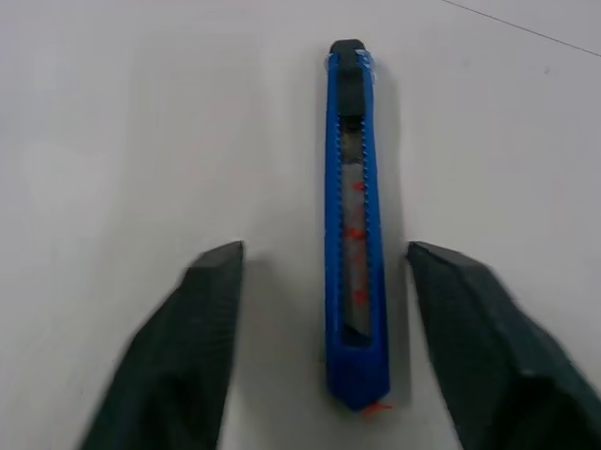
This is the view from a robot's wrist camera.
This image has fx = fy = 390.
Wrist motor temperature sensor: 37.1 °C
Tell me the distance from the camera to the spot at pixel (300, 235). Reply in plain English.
I'd say 4.3 inches.
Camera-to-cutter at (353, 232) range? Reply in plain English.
It's roughly 3.9 inches from the lens.
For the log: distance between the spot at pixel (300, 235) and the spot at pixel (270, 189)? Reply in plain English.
About 0.7 inches, straight-line.
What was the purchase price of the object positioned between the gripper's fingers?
The purchase price of the object cannot be determined from the photo.
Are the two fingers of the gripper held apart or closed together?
The two fingers of the gripper are held apart.
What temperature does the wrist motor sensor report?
The wrist motor sensor reports a temperature of 37.1 °C.
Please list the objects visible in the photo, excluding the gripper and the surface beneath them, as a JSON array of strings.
["blue and black utility cutter with red marks"]
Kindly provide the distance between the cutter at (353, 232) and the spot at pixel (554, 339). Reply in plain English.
Estimated: 2.0 inches.
